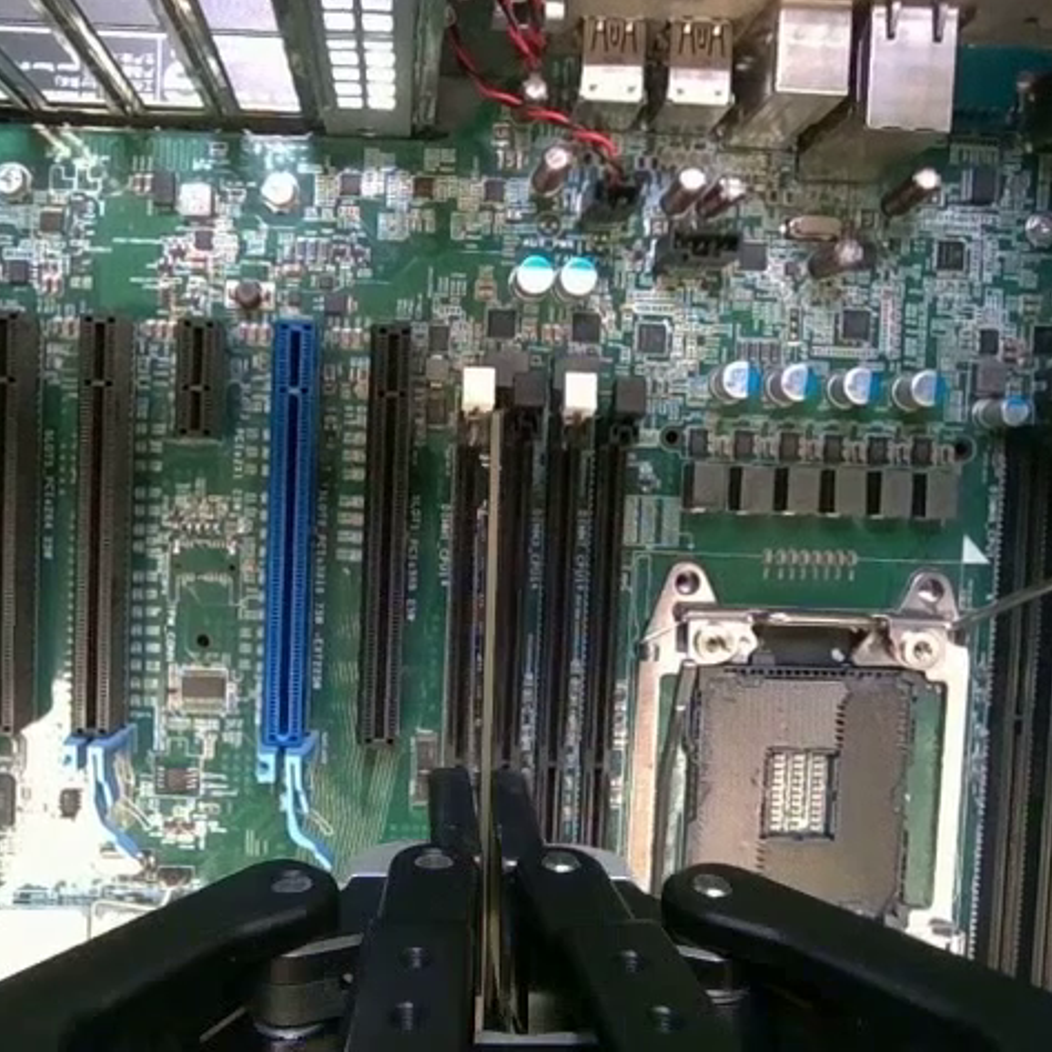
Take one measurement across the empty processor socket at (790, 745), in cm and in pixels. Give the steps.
Actual size ≈ 7.7 cm
Endpoints: (632, 731), (964, 762)
Apparent size = √((964 − 632)² + (762 − 731)²) = 333 px
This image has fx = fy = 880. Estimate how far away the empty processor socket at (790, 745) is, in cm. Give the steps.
Distance from the camera = focal length × actual size / apparent size = 880 × 7.7 / 333 = 20.3 cm
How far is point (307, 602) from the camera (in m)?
0.191
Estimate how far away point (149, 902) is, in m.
0.196
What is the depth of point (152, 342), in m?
0.192
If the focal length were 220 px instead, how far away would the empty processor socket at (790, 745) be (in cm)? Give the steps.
Distance from the camera = focal length × actual size / apparent size = 220 × 7.7 / 333 = 5.1 cm
